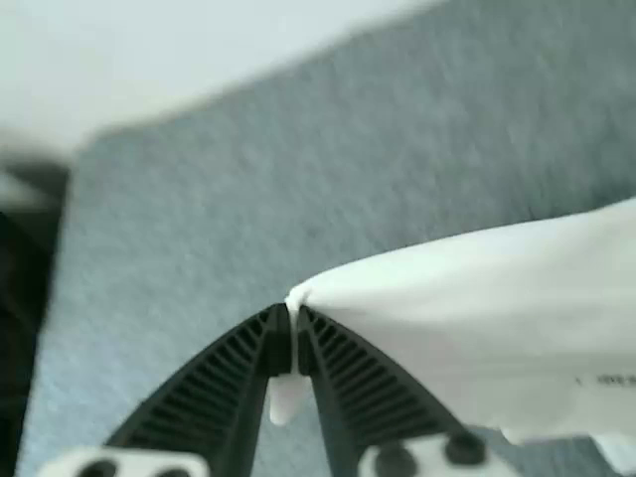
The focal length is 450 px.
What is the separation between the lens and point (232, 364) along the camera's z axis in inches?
4.16

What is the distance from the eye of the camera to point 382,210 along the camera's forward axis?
0.360m

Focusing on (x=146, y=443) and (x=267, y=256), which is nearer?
(x=146, y=443)

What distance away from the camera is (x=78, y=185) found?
1.816 feet

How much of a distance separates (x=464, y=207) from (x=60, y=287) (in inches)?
17.08

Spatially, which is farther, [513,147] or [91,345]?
[91,345]

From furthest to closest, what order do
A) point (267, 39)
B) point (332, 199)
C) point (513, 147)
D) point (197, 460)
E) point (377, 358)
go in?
1. point (267, 39)
2. point (332, 199)
3. point (513, 147)
4. point (377, 358)
5. point (197, 460)

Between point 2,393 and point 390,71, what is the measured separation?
510mm

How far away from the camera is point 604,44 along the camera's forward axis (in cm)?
32.8

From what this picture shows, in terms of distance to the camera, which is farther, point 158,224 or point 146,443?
point 158,224

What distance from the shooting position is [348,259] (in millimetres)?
358

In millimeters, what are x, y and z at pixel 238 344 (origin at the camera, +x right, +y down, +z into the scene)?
(-20, 26, 113)

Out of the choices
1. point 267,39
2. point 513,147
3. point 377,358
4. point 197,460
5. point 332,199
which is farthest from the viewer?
point 267,39

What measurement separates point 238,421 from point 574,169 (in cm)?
30.3

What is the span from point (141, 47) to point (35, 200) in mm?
337

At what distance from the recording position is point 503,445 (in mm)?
264

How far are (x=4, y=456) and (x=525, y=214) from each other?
562 mm

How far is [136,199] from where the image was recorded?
49.7 centimetres

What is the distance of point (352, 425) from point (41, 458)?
0.466 meters

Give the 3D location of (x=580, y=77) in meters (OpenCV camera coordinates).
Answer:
(0.192, -0.119, 0.327)

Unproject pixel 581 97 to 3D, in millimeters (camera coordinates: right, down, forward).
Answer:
(190, -102, 322)

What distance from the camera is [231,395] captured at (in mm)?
94

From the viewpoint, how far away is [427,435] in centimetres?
8.0
